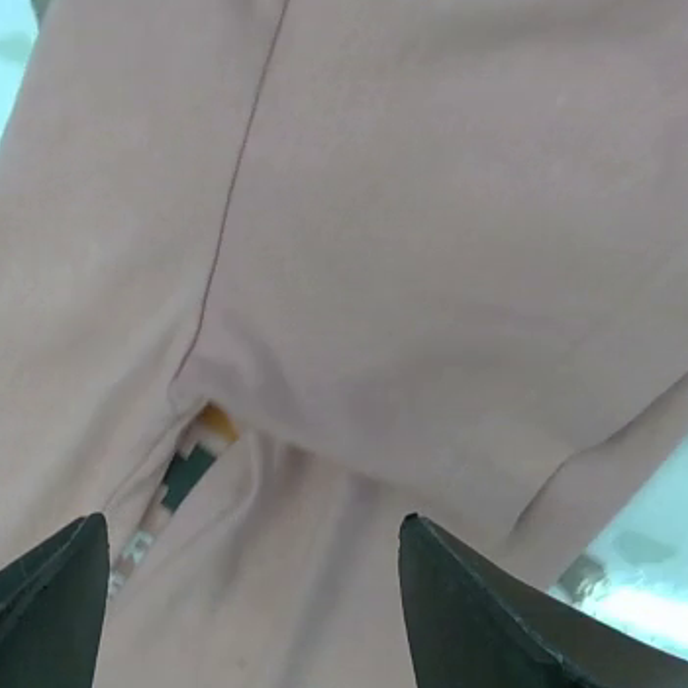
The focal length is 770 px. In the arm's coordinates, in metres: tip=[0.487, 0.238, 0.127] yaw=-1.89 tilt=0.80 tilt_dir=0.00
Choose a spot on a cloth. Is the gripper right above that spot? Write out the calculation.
Cloth: pixel (463, 222)
Where the gripper would land: (359, 453)
Error right in the picture ≈ 0.031 m
Error up in the picture ≈ 0.071 m
Picture right, in the arm's axes = (cos(yaw), sin(yaw)) = (cos(-1.89), sin(-1.89)) = (-0.314, -0.949)
Picture up, in the arm's axes = (-sin(yaw), cos(yaw)) = (0.949, -0.314)
Move = error right * picture right + error up * picture up = 0.031 * (-0.314, -0.949) + 0.071 * (0.949, -0.314) = (0.058, -0.052) m
Goal = tip + move = (0.487, 0.238) + (0.058, -0.052) = (0.545, 0.186) m
Distance to move = sqrt(0.058^2 + (-0.052)^2) = 0.078 m
Lined up (within 0.02 m)? 0.078 >= 0.02, so no
